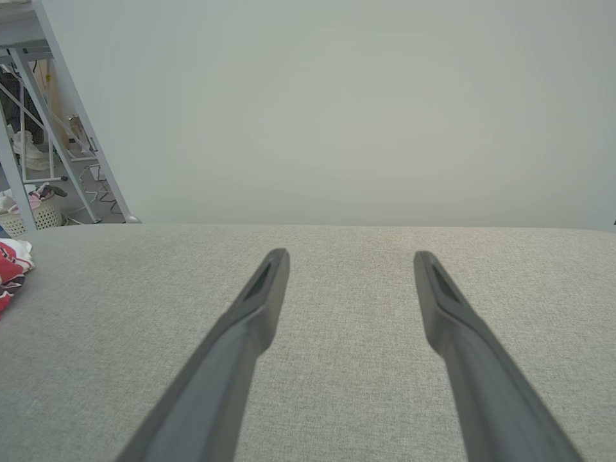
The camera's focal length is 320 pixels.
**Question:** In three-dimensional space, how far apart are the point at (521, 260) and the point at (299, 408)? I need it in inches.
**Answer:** 12.1 inches

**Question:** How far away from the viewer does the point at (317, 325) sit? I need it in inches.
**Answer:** 11.9 inches

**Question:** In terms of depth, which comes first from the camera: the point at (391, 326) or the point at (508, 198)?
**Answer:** the point at (391, 326)

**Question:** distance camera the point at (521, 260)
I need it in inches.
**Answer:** 14.1 inches

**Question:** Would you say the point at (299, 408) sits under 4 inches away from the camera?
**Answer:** no

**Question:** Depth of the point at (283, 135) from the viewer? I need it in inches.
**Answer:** 25.7 inches

